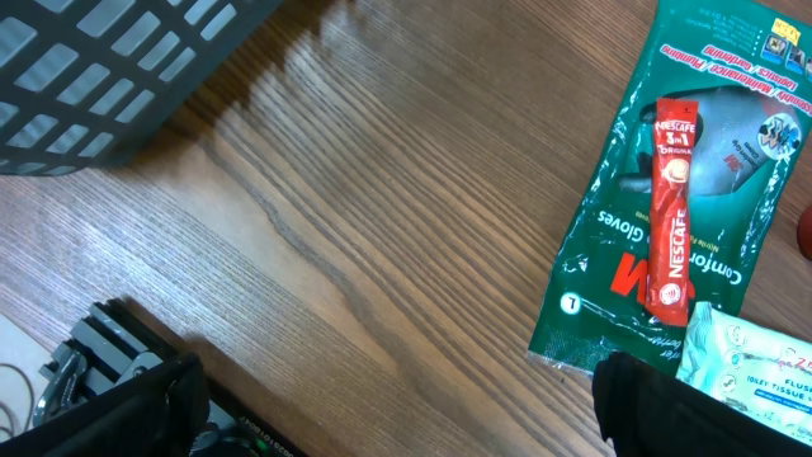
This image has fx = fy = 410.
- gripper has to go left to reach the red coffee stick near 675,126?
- nope
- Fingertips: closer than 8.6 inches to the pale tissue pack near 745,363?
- nope
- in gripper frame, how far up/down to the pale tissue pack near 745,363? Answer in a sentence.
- The TCP, moving up or down in the end effector's frame to center on the pale tissue pack near 745,363, needs to go 12.3 centimetres down.
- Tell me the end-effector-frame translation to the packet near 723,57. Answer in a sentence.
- In the end effector's own frame, reaching the packet near 723,57 takes a move of 22.3 centimetres to the right, 5.4 centimetres up and 24.0 centimetres forward.
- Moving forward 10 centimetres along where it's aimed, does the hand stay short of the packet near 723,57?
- yep
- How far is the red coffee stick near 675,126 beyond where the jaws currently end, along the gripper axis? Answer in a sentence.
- The forward offset of the red coffee stick near 675,126 from the gripper's fingertips along the approach axis is 21.4 centimetres.
